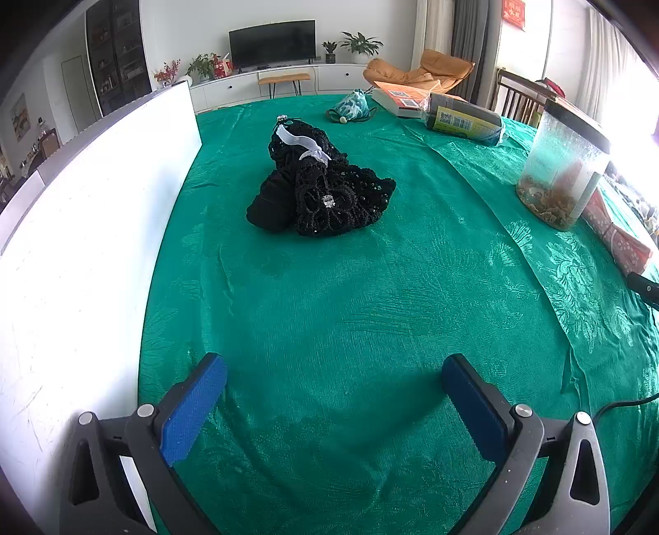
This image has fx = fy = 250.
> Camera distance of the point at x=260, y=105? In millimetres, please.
Around 361 millimetres.
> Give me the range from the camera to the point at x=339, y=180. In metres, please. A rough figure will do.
Around 0.15 metres.
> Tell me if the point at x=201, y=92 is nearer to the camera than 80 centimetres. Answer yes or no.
No.
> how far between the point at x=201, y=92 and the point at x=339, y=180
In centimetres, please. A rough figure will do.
Around 278 centimetres.
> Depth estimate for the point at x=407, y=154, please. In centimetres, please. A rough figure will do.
Around 23 centimetres.
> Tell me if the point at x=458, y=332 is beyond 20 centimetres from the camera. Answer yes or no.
No.
